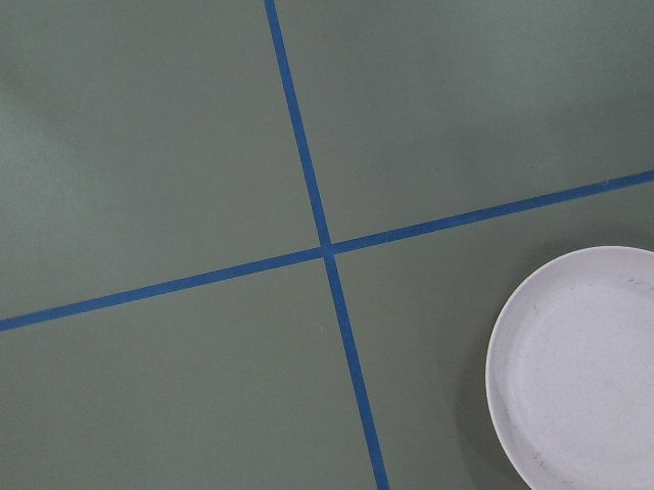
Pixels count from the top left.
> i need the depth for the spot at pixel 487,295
approx. 42.9 centimetres
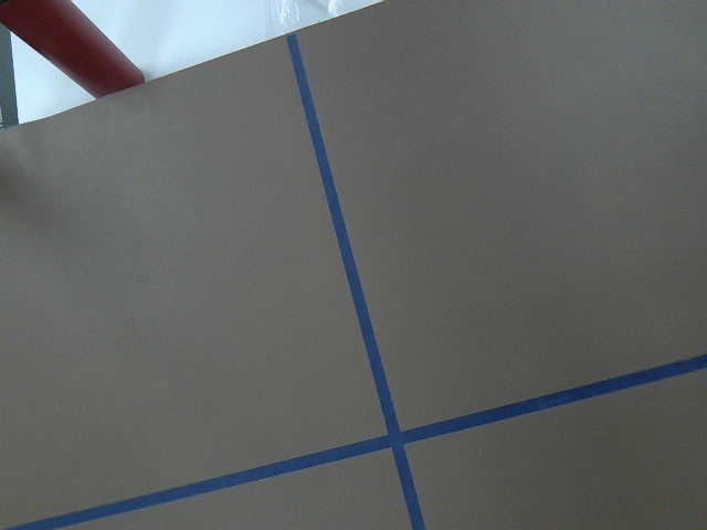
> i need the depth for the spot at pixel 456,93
approx. 46.9 centimetres
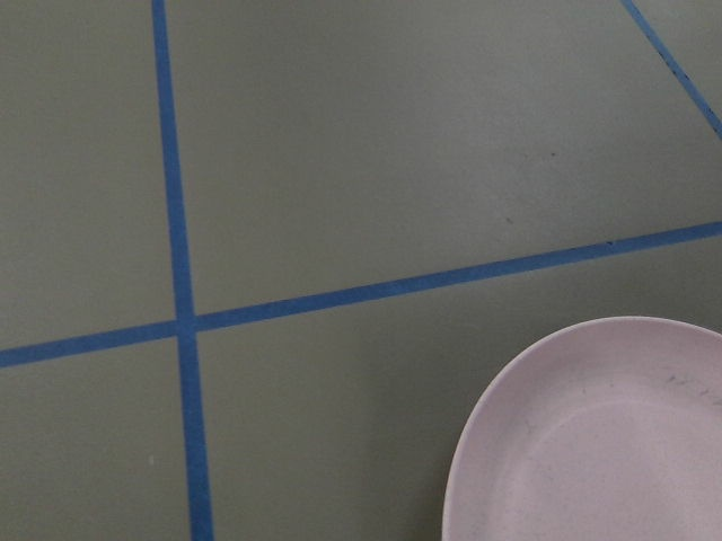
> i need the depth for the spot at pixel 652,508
approx. 26.0 centimetres
